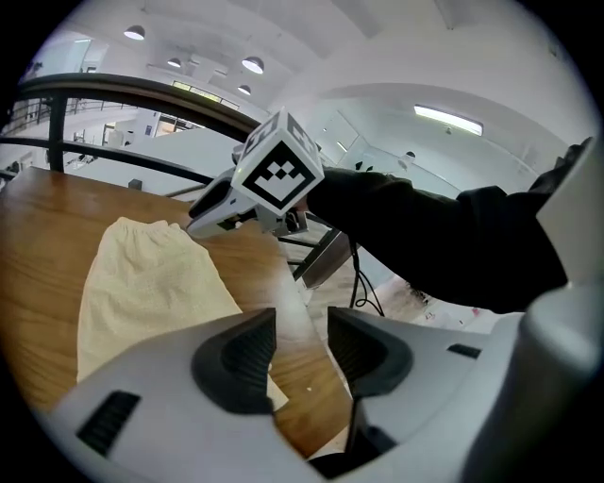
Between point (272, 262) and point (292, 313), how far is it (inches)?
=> 5.8 inches
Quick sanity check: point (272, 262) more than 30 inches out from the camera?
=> no
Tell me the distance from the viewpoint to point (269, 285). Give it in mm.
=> 320 millimetres
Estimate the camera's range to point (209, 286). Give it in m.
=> 0.221 metres
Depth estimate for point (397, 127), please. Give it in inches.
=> 89.7 inches
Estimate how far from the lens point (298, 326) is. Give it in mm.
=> 275 millimetres
